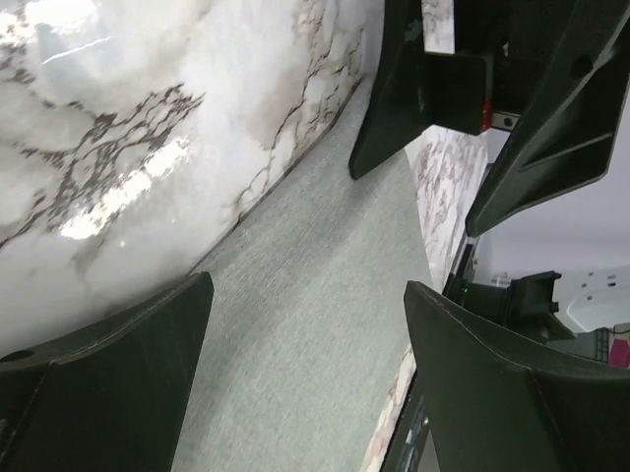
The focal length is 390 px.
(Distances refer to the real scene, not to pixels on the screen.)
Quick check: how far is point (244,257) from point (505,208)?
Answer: Roughly 12.7 cm in a straight line.
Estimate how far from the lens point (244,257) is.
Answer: It's 17.4 cm away.
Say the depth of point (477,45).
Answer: Estimated at 23.0 cm.
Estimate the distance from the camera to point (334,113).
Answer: Around 22.8 cm.
